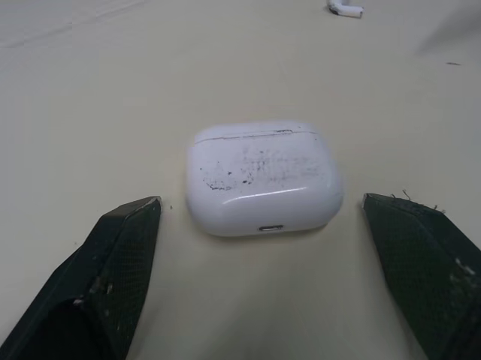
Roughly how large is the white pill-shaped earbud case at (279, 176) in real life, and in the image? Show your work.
Actual span ≈ 4.7 cm
Edge pixels: (187, 183), (338, 172)
Span in the image = √((338 − 187)² + (183 − 172)²) = 151 px
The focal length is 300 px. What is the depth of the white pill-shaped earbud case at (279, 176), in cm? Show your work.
Depth = focal length × actual span ÷ span in the image = 300 × 4.7 ÷ 151 = 9.3 cm
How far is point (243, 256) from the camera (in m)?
0.10
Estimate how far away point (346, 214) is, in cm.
10.5
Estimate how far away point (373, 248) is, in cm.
9.7
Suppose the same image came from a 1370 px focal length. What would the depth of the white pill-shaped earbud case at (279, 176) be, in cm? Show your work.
Depth = focal length × actual span ÷ span in the image = 1370 × 4.7 ÷ 151 = 42.6 cm
